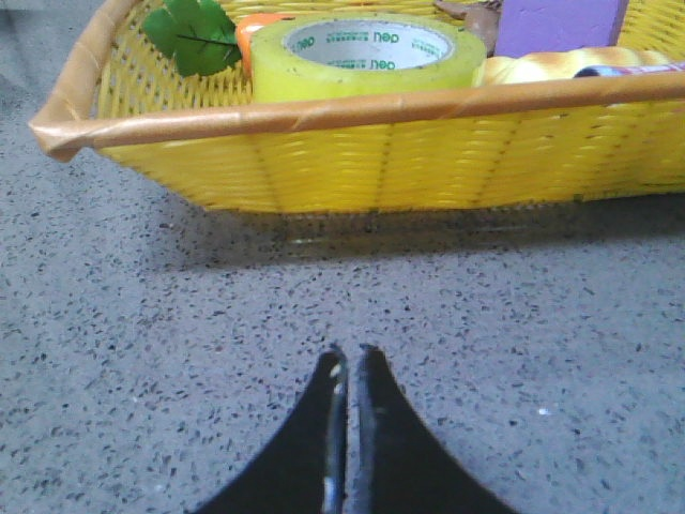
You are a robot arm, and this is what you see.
From the hand camera's perspective, the purple box near (562, 25) is offset from the gripper centerline by 3.2 in up.
From the hand camera's perspective, the green leaf near (192, 31) is offset from the gripper centerline by 3.1 in up.
The forward distance from the fingertips along the tool axis to the yellow basket near (353, 145) is 3.2 in.
The move that takes the tool tip to the tape near (360, 53), in its own frame, is 0.4 in right, 2.7 in up and 8.4 in forward.
